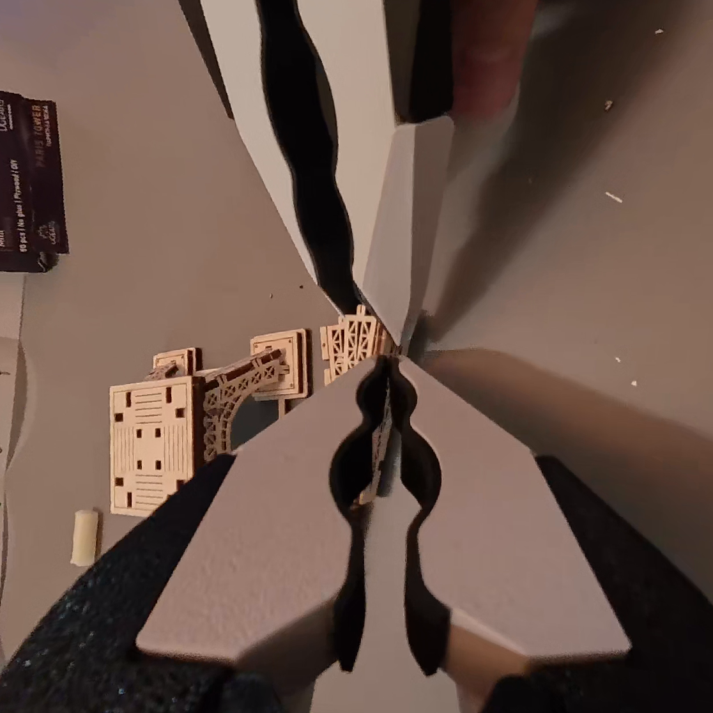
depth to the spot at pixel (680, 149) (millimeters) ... 134
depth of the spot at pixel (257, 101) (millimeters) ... 140
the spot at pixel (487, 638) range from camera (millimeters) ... 61
